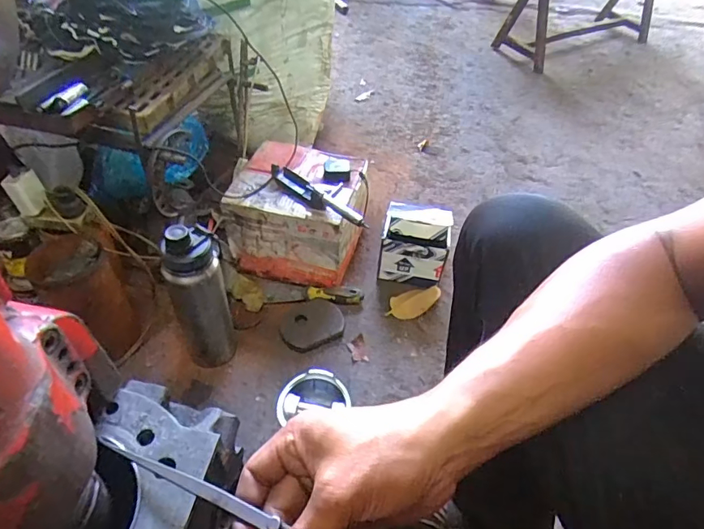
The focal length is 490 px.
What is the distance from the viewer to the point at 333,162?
929 millimetres

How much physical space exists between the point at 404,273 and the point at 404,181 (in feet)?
1.138

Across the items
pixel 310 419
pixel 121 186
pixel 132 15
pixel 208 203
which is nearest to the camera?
pixel 310 419

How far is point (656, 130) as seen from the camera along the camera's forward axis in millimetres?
1376

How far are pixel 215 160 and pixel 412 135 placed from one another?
1.748 ft

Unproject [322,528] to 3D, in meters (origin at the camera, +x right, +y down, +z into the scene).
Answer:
(-0.015, 0.133, 0.246)

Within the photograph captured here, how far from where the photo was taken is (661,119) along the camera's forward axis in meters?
1.416

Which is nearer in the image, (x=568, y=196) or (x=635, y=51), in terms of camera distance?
(x=568, y=196)

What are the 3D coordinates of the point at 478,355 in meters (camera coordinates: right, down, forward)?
(0.080, 0.058, 0.310)

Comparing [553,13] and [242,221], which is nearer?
[242,221]

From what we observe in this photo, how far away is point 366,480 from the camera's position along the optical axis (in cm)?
25.0

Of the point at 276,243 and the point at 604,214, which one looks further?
the point at 604,214

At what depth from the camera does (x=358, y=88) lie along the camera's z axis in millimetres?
1508

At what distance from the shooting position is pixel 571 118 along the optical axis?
4.669 feet

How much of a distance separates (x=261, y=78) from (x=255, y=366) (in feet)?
2.089

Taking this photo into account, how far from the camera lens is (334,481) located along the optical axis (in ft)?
0.826

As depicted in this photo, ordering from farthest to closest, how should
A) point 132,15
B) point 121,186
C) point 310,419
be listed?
point 121,186 > point 132,15 > point 310,419

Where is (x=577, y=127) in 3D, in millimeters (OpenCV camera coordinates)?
(635, -386, 1375)

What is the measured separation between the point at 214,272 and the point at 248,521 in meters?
0.464

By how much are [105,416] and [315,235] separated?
529mm

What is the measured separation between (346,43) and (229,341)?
1336mm

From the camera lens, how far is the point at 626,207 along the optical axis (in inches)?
44.59

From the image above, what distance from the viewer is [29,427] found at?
0.199 m
